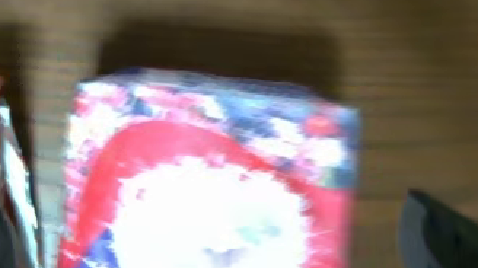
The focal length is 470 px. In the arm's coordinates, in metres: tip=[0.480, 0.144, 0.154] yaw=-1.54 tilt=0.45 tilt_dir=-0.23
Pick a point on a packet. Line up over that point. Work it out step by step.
Packet: at (212, 158)
Spot straight below the gripper: (163, 151)
Gap right in the picture ≈ 0.020 m
Gap up in the picture ≈ -0.004 m
Picture right, in the arm's axes = (cos(yaw), sin(yaw)) = (cos(-1.54), sin(-1.54)) = (0.031, -1.000)
Picture up, in the arm's axes = (-sin(yaw), cos(yaw)) = (1.000, 0.031)
Move = gap right × picture right + gap up × picture up = 0.020 × (0.031, -1.000) + (-0.004) × (1.000, 0.031) = (-0.003, -0.020) m
Target = tip + move = (0.480, 0.144) + (-0.003, -0.020) = (0.477, 0.124) m
Length of the move = √((-0.003)² + (-0.020)²) = 0.02022 m
Already lined up (within 0.02 m)? 0.02022 ≥ 0.02, so no
